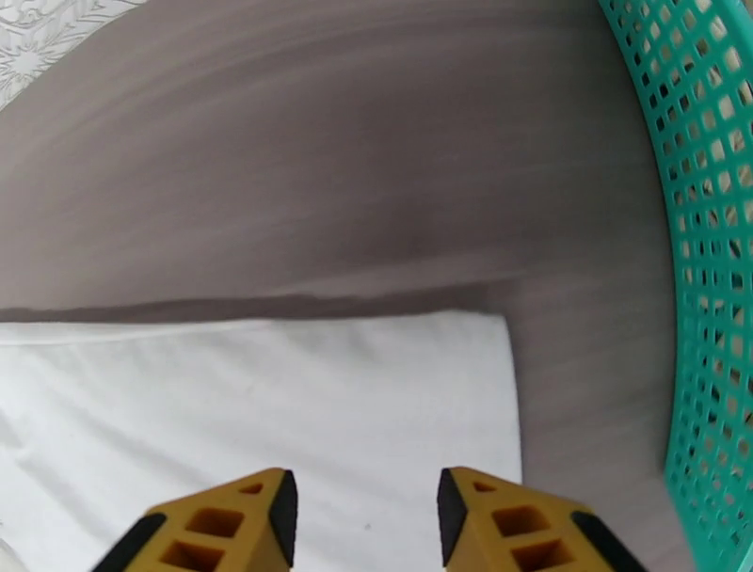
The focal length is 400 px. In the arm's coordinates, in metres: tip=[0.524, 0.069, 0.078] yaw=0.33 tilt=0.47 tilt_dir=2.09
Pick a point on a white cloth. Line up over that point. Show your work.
White cloth: at (123, 420)
Spot straight below the gripper: (398, 410)
Offset right in the image ≈ -0.141 m
Offset up in the image ≈ -0.019 m
Image right, in the arm's axes = (cos(yaw), sin(yaw)) = (cos(0.33), sin(0.33)) = (0.946, 0.324)
Image up, in the arm's axes = (-sin(yaw), cos(yaw)) = (-0.324, 0.946)
Move = offset right × image right + offset up × image up = -0.141 × (0.946, 0.324) + (-0.019) × (-0.324, 0.946) = (-0.127, -0.064) m
New position = tip + move = (0.524, 0.069) + (-0.127, -0.064) = (0.397, 0.005) m
Length of the move = √((-0.127)² + (-0.064)²) = 0.142 m
Already lined up (within 0.02 m)? 0.142 ≥ 0.02, so no
